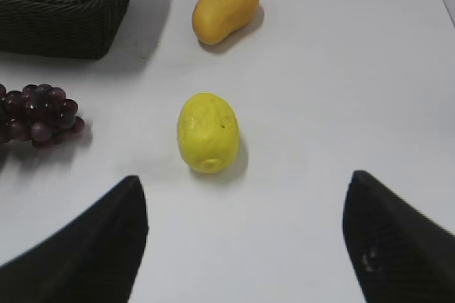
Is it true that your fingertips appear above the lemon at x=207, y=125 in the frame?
No.

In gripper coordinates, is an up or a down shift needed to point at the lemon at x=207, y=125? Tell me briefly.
Shift down.

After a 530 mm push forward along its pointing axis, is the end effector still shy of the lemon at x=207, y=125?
No.

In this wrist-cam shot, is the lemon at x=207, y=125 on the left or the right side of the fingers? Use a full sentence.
With respect to the fingers, the lemon at x=207, y=125 is located on the left.

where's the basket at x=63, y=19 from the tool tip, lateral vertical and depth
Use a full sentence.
Relative to the gripper's fingertips, the basket at x=63, y=19 is positioned 187 mm to the left, 6 mm up and 321 mm forward.

